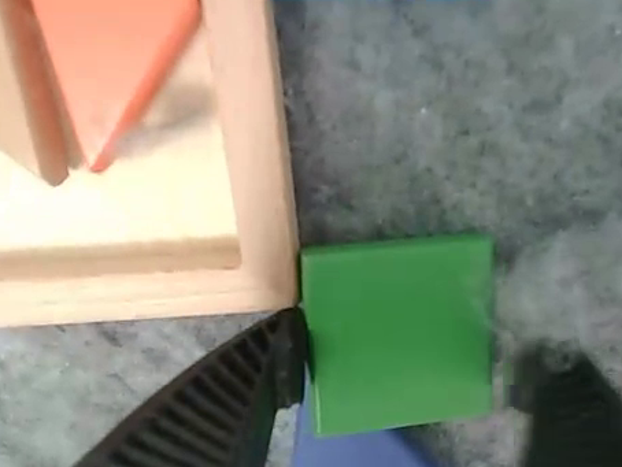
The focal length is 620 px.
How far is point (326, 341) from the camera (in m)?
0.12
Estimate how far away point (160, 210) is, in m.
0.12
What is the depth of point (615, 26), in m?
0.10
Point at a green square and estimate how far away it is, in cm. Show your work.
Pixel: (397, 310)
Opposite edges: (312, 342), (490, 327)
Size in pixels = sqrt((490 - 312)^2 + (342 - 327)^2) = 179 px
Real size ≈ 3.5 cm
Distance = focal length * real size / size in pixels = 620 * 3.5 / 179 = 12.1 cm
